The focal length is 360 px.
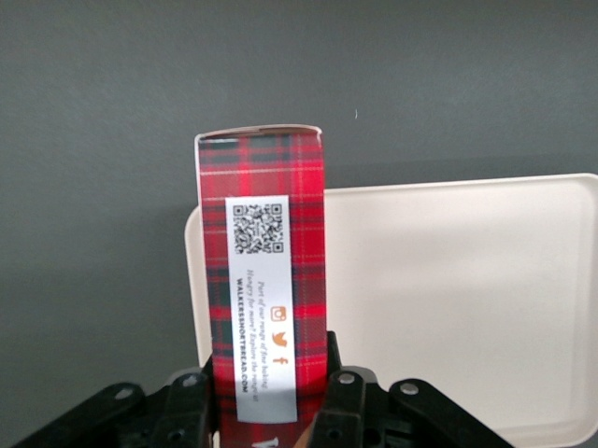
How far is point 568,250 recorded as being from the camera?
337 mm

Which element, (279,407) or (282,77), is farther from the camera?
(282,77)

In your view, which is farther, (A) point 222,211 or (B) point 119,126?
(B) point 119,126

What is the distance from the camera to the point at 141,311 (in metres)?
0.325

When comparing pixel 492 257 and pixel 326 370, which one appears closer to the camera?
pixel 326 370

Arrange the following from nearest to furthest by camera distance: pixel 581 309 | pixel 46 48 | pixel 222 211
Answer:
pixel 222 211 → pixel 46 48 → pixel 581 309

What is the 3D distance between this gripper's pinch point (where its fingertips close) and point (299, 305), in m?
0.064

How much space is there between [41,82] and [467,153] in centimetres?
36.4

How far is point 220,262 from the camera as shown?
0.355 ft

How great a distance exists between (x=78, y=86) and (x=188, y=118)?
0.299ft

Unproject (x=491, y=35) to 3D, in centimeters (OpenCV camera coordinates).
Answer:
(16.3, -16.6, 30.8)

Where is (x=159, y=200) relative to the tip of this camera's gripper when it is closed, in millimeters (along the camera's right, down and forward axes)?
(-111, -77, 148)

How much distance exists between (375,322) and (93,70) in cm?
32.4

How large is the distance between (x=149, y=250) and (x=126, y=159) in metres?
0.080

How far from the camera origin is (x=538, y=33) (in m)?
0.310

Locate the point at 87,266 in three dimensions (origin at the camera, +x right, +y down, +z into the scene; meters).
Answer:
(-0.188, 0.033, 0.316)

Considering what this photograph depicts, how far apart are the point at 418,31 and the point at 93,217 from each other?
319mm

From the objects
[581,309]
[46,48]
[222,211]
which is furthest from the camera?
[581,309]

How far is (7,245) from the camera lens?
1.014 ft

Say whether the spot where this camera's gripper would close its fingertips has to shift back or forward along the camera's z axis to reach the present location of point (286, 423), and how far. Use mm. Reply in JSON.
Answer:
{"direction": "back", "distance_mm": 52}

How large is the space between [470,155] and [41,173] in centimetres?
37.0

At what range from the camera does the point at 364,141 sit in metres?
0.315

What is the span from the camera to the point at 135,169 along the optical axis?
0.307m

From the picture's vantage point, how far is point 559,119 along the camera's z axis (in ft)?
1.055

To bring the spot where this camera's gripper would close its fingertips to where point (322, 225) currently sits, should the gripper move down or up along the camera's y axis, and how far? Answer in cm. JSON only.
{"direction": "up", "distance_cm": 5.3}

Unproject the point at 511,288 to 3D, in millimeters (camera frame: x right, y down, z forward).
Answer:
(198, 56, 339)

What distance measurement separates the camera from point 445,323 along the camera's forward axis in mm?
340
